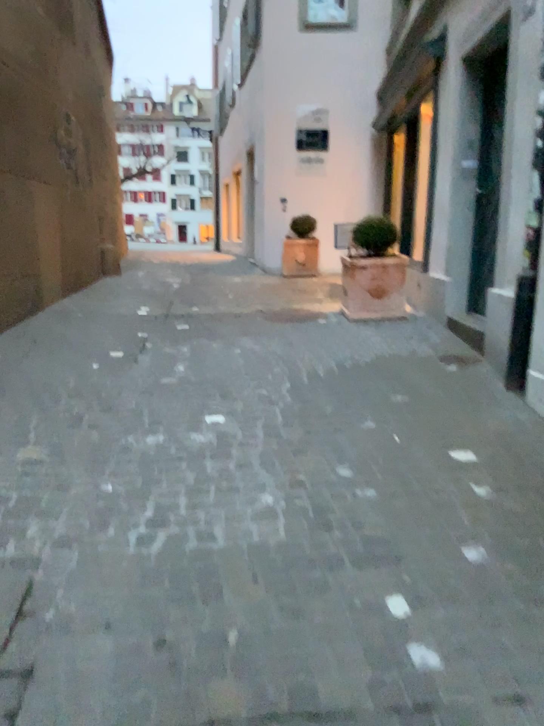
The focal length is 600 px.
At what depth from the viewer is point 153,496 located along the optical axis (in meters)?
2.40

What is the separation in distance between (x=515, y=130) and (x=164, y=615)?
128 inches

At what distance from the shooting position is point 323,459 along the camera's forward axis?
2693 millimetres

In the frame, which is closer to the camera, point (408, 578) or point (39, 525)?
point (408, 578)

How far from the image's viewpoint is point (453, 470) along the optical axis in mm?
2584

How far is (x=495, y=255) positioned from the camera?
12.7 ft

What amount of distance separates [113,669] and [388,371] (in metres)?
2.64

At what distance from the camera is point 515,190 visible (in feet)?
11.6

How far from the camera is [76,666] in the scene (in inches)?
60.9

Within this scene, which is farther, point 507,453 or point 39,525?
point 507,453

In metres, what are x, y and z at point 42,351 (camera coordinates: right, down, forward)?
(-1.63, -0.02, 4.26)

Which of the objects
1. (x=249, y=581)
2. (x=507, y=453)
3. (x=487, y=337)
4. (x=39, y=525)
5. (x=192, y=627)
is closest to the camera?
(x=192, y=627)

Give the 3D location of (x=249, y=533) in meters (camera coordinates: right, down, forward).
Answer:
(-0.08, 0.63, 2.13)

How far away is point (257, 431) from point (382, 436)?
2.02ft

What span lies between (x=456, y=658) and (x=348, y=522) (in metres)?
0.69

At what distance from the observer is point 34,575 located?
191cm

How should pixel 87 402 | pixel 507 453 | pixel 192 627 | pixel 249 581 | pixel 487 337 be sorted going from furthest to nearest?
pixel 487 337, pixel 87 402, pixel 507 453, pixel 249 581, pixel 192 627

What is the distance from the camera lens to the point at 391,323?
491cm

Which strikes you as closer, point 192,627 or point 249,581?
point 192,627

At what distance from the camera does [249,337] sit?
461 cm

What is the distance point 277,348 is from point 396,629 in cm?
280

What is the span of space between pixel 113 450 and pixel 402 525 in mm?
1381

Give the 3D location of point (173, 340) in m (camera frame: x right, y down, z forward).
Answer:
(-0.75, -0.11, 4.59)
